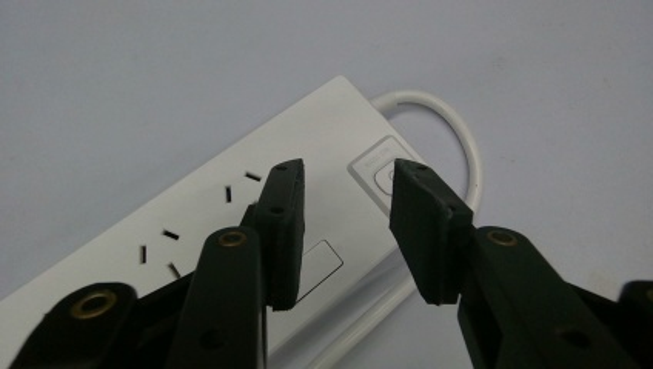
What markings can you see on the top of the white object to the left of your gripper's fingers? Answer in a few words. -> Small dark slots set at angles
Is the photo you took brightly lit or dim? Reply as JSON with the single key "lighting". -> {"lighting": "dim"}
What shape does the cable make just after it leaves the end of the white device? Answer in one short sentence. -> The cable bends round in a curved loop.
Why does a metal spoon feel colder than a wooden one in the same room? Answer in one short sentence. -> Metal conducts heat away from your hand faster than wood does.
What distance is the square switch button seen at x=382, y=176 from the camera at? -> about 155 mm
